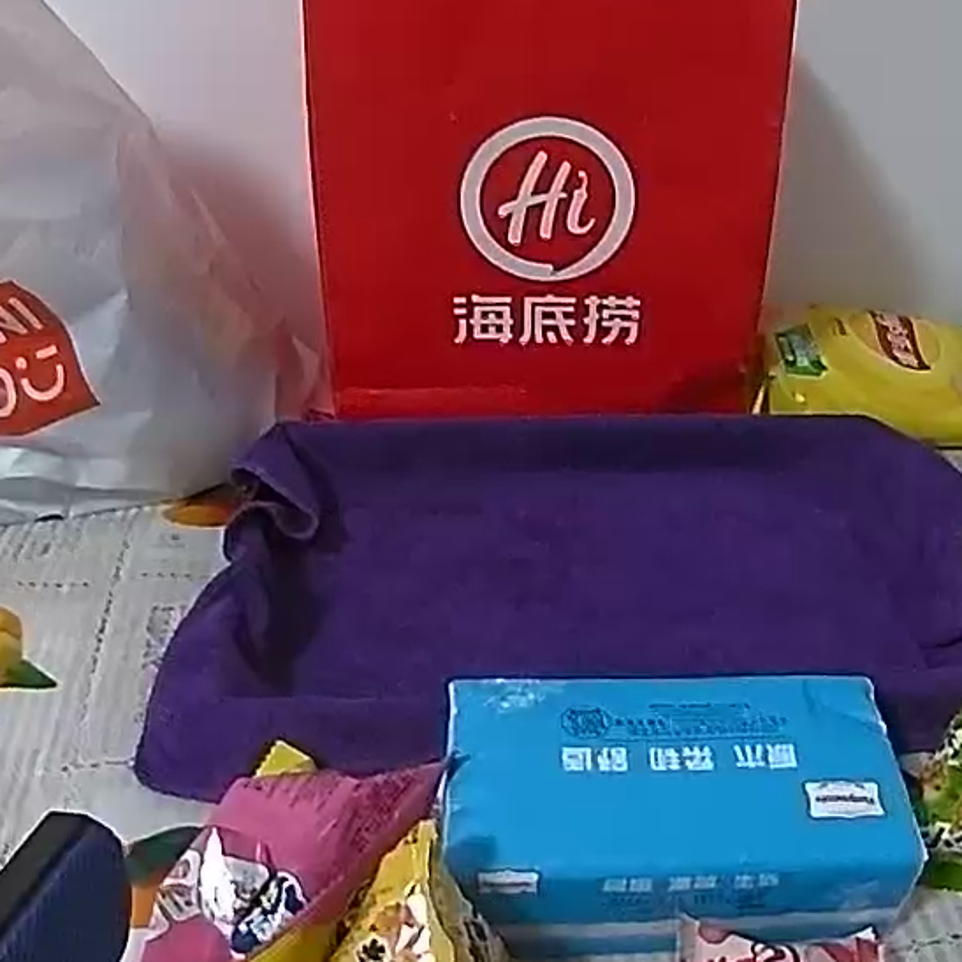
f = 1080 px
> Depth-wise, which is further back, the purple towel @ x=401, y=558 or the blue tissue pack @ x=753, y=804? Tell me briefly.
It's the purple towel.
> Let me know the length of the blue tissue pack @ x=753, y=804. Tell me briefly.
6.0 inches end to end.
> The purple towel @ x=401, y=558 is how far from the red paper bag @ x=537, y=131? Tell me briefly.
Just about 8.4 inches.
> Camera-to-red paper bag @ x=537, y=131 range? Tell me briefly.
The red paper bag @ x=537, y=131 sits about 19.0 inches away.
